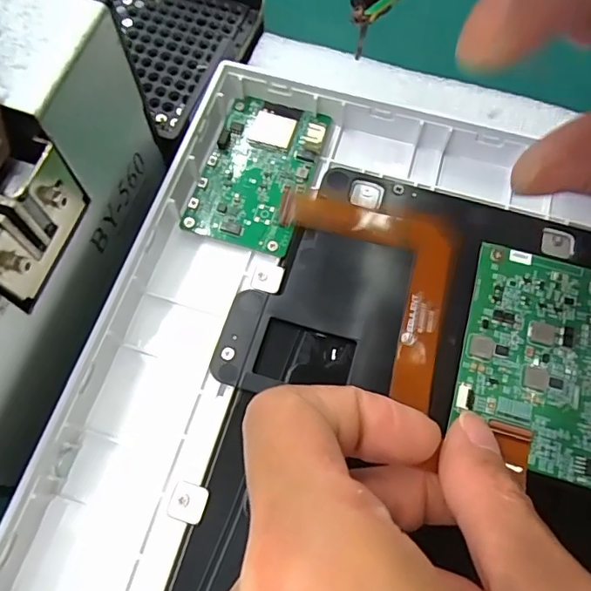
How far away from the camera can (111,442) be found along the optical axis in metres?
0.155

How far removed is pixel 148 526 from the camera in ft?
0.479

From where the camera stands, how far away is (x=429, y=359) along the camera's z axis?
6.25 inches

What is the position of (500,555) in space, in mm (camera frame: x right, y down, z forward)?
(42, 53, 103)

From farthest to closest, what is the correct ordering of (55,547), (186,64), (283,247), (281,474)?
1. (186,64)
2. (283,247)
3. (55,547)
4. (281,474)

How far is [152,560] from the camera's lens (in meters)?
0.142

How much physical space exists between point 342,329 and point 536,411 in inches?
2.49

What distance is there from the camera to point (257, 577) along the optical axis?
0.080 m

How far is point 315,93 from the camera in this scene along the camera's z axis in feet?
0.625

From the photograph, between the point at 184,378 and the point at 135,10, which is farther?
the point at 135,10

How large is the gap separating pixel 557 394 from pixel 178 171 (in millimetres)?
144

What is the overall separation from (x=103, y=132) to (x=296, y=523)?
0.471 ft

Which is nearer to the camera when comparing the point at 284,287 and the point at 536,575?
the point at 536,575

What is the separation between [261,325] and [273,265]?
2.3 centimetres

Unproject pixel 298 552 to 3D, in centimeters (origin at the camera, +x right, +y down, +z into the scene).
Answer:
(0.0, 4.1, 8.0)

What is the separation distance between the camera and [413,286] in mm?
170

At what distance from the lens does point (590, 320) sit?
0.162m

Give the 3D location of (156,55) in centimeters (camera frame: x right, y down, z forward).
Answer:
(-5.9, -10.1, 21.2)

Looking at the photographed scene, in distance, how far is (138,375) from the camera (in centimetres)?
16.4

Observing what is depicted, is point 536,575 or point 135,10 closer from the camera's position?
point 536,575

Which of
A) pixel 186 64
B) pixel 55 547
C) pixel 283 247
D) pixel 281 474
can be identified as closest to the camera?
pixel 281 474

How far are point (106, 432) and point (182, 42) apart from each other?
16.2 centimetres

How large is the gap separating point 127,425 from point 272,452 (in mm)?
75
